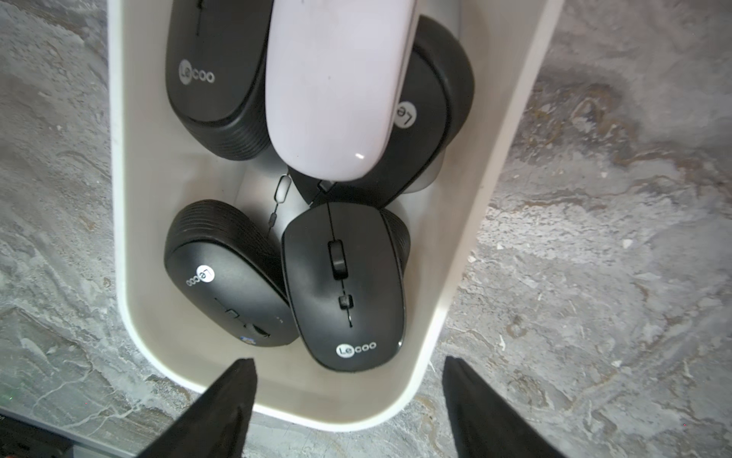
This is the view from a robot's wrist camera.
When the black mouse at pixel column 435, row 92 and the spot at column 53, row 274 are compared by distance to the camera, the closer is the black mouse at pixel column 435, row 92.
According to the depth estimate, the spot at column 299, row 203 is 176mm from the camera.
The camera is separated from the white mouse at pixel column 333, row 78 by 87mm.
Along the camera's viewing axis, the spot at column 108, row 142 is 184mm out.
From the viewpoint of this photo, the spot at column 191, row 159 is 143mm away.
